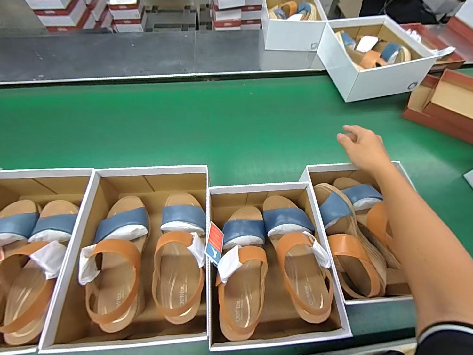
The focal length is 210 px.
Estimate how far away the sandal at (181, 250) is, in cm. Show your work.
Edges: (185, 193), (175, 324)
Physical size ≈ 24.2 cm
Size in the image = √((185 − 175)² + (324 − 193)²) = 131 px
Depth = focal length × physical size ÷ size in the image = 210 × 24.2 ÷ 131 = 38.8 cm
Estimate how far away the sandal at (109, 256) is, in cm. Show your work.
Edges: (119, 199), (110, 332)
Physical size ≈ 24.5 cm
Size in the image = √((119 − 110)² + (332 − 199)²) = 133 px
Depth = focal length × physical size ÷ size in the image = 210 × 24.5 ÷ 133 = 38.7 cm
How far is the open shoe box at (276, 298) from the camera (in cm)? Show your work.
Edges: (280, 182), (280, 346)
Physical size ≈ 32.0 cm
Size in the image = 346 − 182 = 164 px
Depth = focal length × physical size ÷ size in the image = 210 × 32.0 ÷ 164 = 41.0 cm
